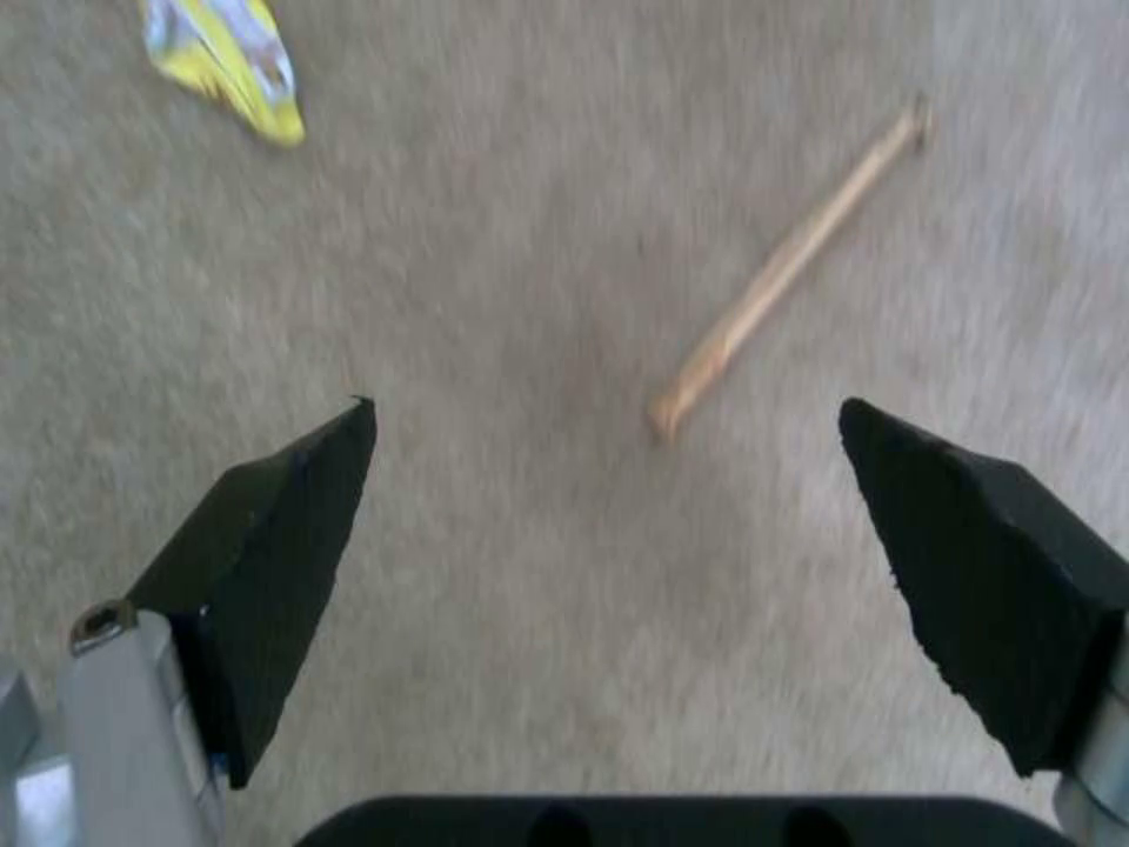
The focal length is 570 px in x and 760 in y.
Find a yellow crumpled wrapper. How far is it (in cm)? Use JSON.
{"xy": [231, 58], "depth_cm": 33.4}
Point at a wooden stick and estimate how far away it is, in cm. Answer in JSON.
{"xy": [783, 269], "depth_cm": 37.2}
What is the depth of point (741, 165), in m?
0.368
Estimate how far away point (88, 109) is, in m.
0.331
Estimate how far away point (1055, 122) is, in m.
0.389
